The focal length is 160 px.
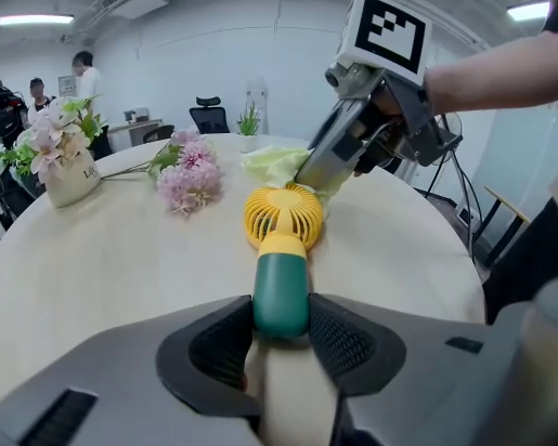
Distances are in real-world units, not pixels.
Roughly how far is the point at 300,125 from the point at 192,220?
2702 mm

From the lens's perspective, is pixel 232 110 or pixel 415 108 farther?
pixel 232 110

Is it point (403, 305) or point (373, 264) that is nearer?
point (403, 305)

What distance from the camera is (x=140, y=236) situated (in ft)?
0.496

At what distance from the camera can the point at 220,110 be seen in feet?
6.599

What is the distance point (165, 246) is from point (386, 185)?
0.438 m

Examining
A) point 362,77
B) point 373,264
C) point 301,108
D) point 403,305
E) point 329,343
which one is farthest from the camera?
point 301,108

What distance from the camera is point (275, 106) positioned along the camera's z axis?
2.213m

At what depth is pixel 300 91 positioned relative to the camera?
2043 millimetres

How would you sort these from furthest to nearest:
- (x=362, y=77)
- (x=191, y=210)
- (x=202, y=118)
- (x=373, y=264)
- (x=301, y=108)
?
(x=301, y=108) → (x=202, y=118) → (x=191, y=210) → (x=373, y=264) → (x=362, y=77)

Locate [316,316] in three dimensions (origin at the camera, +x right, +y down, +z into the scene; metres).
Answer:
(0.022, 0.055, 0.087)

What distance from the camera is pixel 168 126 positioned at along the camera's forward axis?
209.7 centimetres

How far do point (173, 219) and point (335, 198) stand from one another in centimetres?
23.8

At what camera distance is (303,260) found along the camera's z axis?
11.5 centimetres

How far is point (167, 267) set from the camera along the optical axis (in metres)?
0.129

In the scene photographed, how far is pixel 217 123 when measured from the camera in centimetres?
201.0

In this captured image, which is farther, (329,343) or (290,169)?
(290,169)

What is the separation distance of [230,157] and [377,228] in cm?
35.9

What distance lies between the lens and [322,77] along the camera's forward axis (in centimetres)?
188.5

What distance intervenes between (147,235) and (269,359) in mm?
172

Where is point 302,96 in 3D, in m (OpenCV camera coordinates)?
(0.367, -1.913, 2.087)

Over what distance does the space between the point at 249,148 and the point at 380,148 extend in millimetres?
356

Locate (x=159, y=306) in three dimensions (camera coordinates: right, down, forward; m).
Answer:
(-0.090, 0.065, 0.101)
